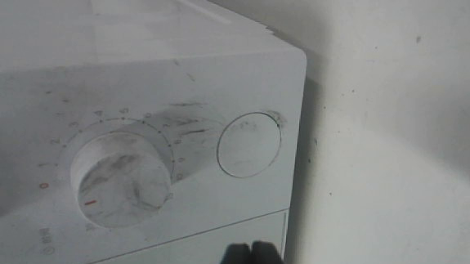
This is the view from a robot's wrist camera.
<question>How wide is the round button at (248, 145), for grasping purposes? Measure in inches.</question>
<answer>1.4 inches</answer>
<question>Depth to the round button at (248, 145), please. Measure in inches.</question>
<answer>7.9 inches</answer>
